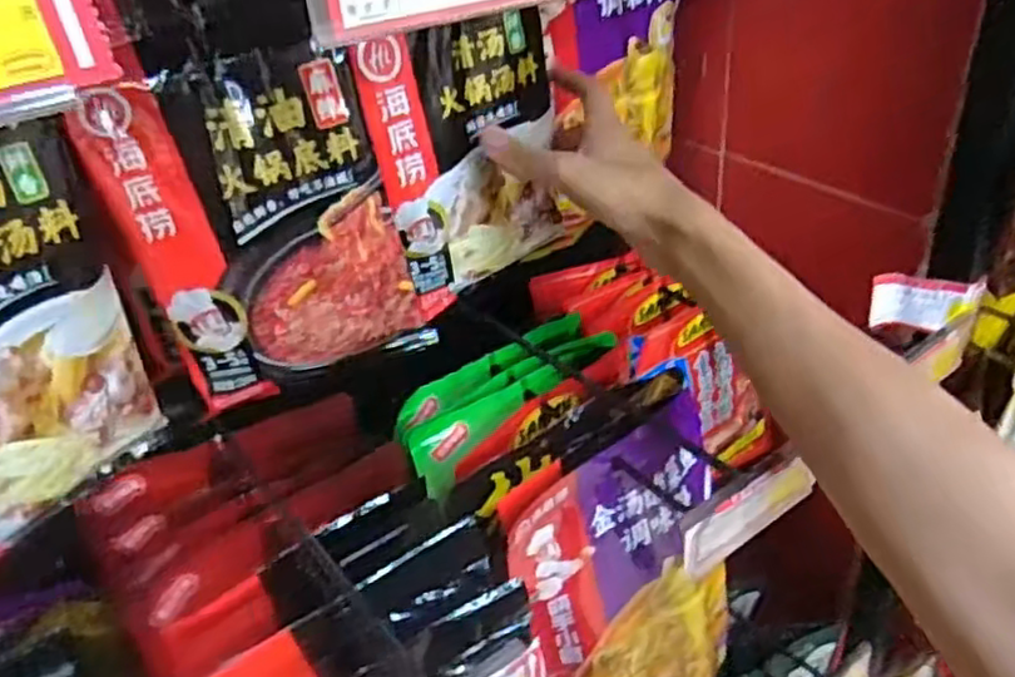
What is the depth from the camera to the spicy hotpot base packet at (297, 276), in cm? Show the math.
Edges: (120, 80), (276, 392)
Physical size across the line of sight ≈ 19.1 cm
Size in pixels = √((276 − 120)² + (392 − 80)²) = 349 px
Focal length ≈ 810 px
Depth = focal length × physical size / size in pixels = 810 × 19.1 / 349 = 44.3 cm
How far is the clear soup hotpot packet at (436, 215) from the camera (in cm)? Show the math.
Edges: (379, 38), (437, 316)
Physical size across the line of sight ≈ 18.3 cm
Size in pixels = √((437 − 379)² + (316 − 38)²) = 284 px
Depth = focal length × physical size / size in pixels = 810 × 18.3 / 284 = 52.2 cm
